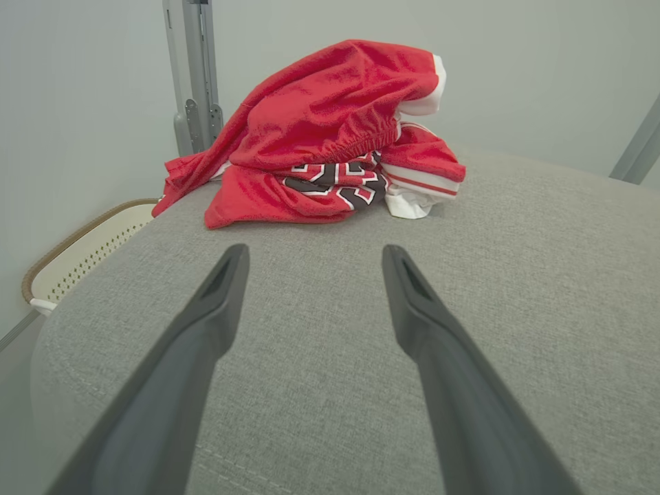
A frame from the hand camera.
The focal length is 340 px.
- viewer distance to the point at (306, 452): 0.154m.
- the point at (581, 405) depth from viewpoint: 0.183m.
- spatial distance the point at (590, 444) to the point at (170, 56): 0.805m.
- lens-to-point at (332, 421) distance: 0.164m.
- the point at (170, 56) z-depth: 0.634m.
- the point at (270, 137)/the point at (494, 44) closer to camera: The point at (270, 137).
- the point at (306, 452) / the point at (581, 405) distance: 0.146m.
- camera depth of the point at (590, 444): 0.168m.
